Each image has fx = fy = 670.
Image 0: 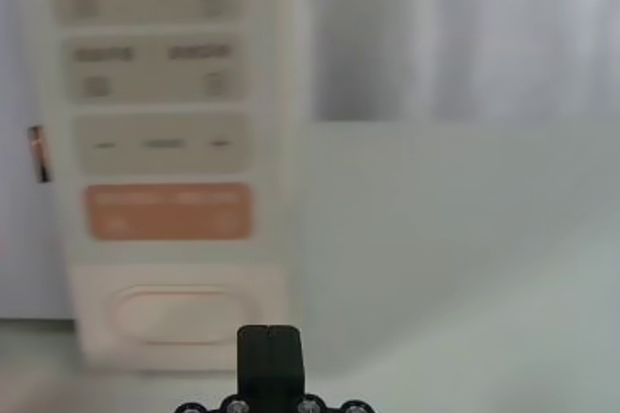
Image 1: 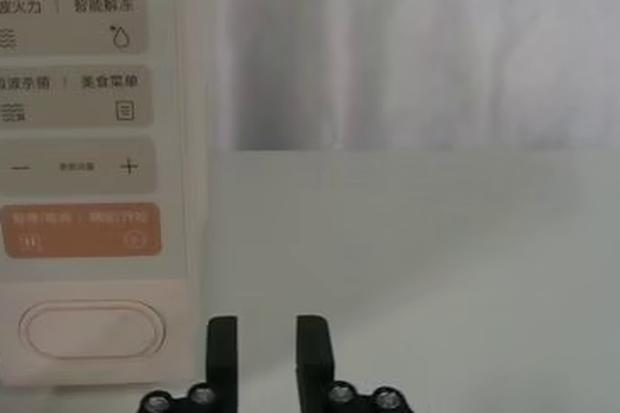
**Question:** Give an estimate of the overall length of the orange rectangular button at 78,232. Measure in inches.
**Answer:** about 2.3 inches

